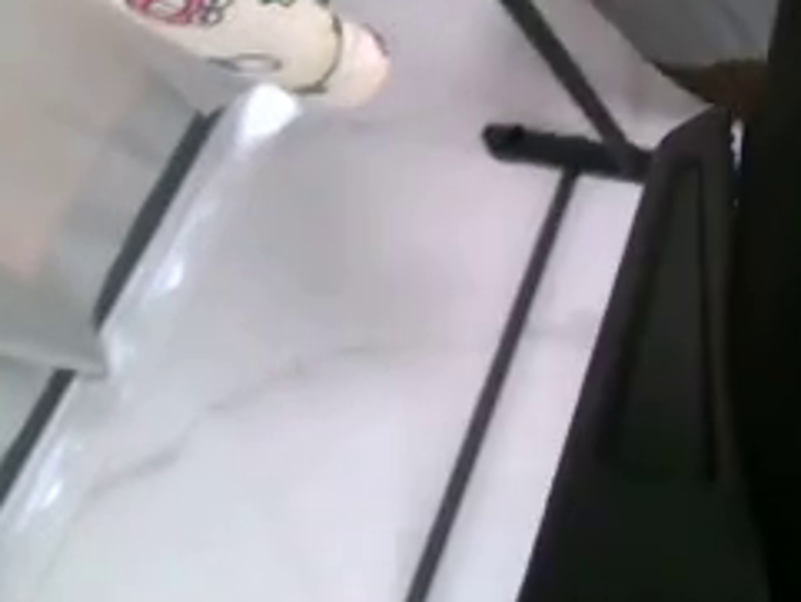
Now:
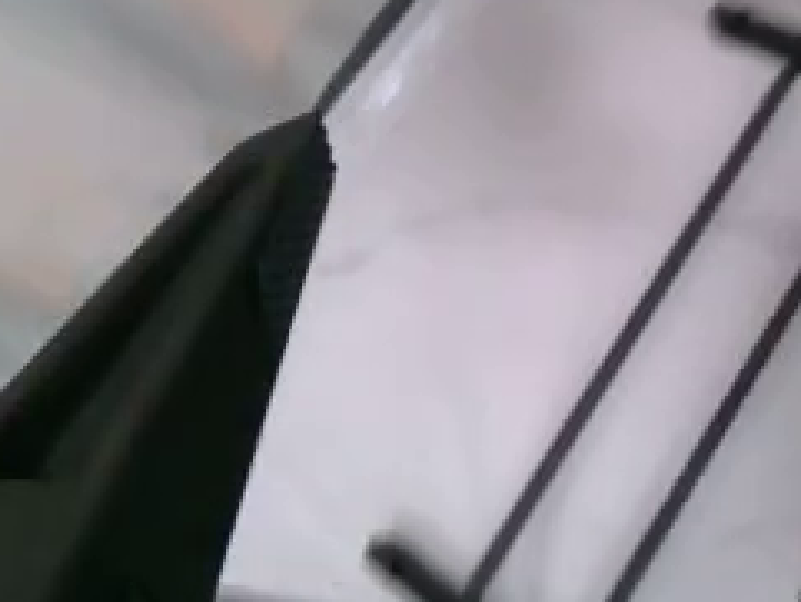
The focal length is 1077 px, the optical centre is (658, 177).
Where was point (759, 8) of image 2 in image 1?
[529, 119]
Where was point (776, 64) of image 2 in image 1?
[554, 172]
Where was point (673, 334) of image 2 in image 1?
[507, 455]
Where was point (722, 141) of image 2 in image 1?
[518, 255]
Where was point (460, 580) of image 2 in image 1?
out of view
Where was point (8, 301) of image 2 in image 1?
out of view
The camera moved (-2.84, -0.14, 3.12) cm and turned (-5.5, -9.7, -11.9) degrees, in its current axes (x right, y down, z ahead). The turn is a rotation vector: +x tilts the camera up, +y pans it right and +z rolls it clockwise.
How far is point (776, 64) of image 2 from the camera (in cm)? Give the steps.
Same point in image 1: (554, 172)
Lens distortion: small
Corrected for the turn = (554, 172) rotated by (5.5, 9.7, 11.9) degrees = (750, 66)
Parallax in x = 750 - 776 = -26 px
Pixels from centre = 750 - 658 = 92 px
Depth = (focal length * move right - pixels from centre * move ahead) / parallax = (1077 * (-2.84) - 92 * 3.12) / (-26) = (-3058.68 - 287.04) / (-26) = -3345.72 / (-26) = 128.7 cm
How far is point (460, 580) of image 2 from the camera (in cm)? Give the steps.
Same point in image 1: out of view, so can't triangulate
Estimated depth ~ 113.7 cm
